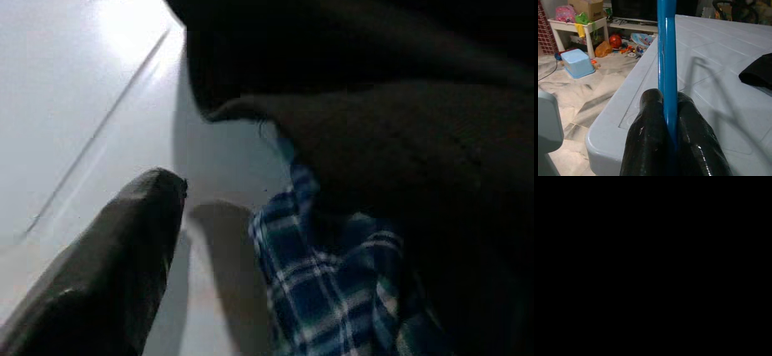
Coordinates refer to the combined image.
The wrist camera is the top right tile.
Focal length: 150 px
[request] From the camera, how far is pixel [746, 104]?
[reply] Around 21.7 cm
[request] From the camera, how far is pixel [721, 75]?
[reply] Around 27.9 cm
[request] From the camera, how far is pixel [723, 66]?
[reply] Around 31.2 cm
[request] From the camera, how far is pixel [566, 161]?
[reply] Around 85.1 cm
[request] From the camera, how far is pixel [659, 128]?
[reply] Around 6.2 cm
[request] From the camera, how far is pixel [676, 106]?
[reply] Around 7.1 cm
